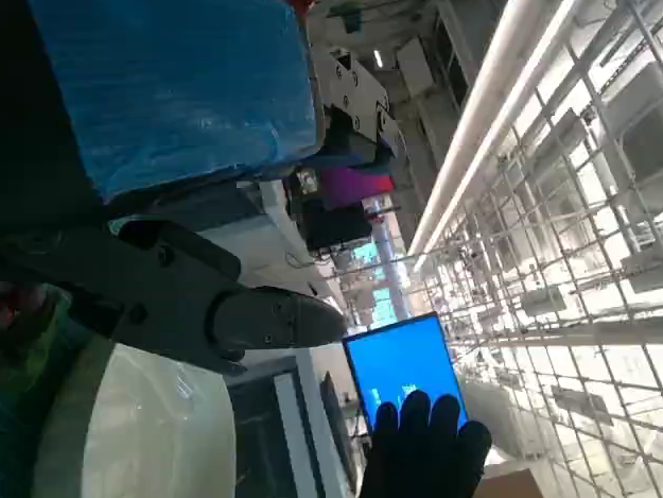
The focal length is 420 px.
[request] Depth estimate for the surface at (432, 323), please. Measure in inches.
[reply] 59.1 inches
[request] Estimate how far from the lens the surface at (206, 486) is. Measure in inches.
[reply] 16.9 inches
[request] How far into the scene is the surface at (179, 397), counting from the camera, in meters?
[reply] 0.439 meters
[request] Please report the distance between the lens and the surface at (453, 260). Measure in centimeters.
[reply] 596.0 centimeters
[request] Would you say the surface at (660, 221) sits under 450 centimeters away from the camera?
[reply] yes
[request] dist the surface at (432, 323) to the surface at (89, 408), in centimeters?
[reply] 135.7 centimeters
